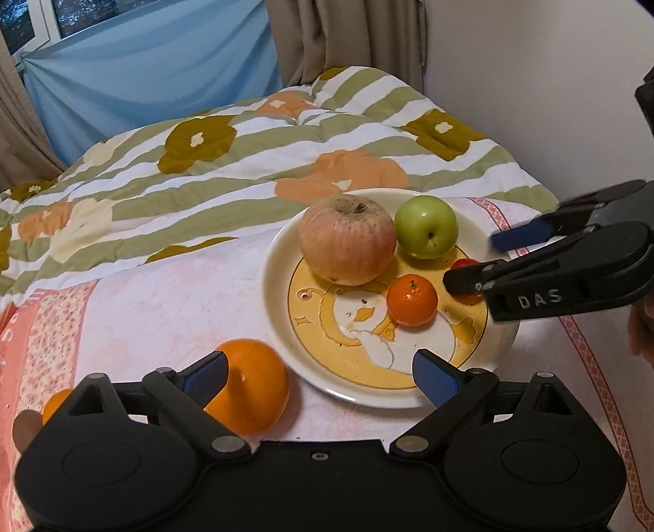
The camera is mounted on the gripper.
Query: How far is the white wall near column 535, row 76 from me, looking through this camera? A rough figure will do.
Result: 63 centimeters
Query: How far is the large orange near column 252, row 384 from me, looking through this camera? A rough figure will do.
Result: 16 centimeters
Query: How far is the spot at pixel column 419, row 314 from me, looking through this camera? A rough figure will do.
Result: 21 centimeters
